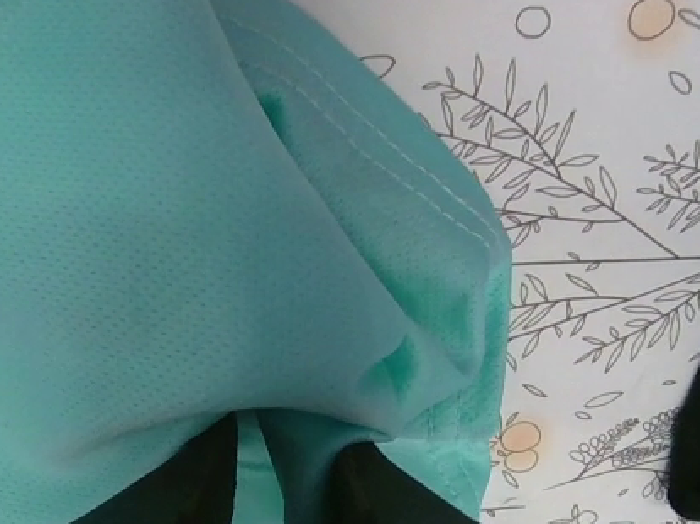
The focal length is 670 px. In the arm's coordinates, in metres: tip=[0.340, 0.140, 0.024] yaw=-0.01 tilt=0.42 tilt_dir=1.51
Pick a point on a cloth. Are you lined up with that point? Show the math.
Cloth: pixel (83, 227)
Spot straight below the gripper: (280, 420)
Error right in the picture ≈ -0.033 m
Error up in the picture ≈ 0.051 m
Picture right, in the arm's axes = (cos(yaw), sin(yaw)) = (cos(-0.01), sin(-0.01)) = (1.000, -0.010)
Picture up, in the arm's axes = (-sin(yaw), cos(yaw)) = (0.010, 1.000)
Move = error right × picture right + error up × picture up = -0.033 × (1.000, -0.010) + 0.051 × (0.010, 1.000) = (-0.032, 0.051) m
Target = tip + move = (0.340, 0.140) + (-0.032, 0.051) = (0.308, 0.191) m
Length of the move = √((-0.032)² + 0.051²) = 0.060 m
Lined up (within 0.02 m)? 0.060 ≥ 0.02, so no
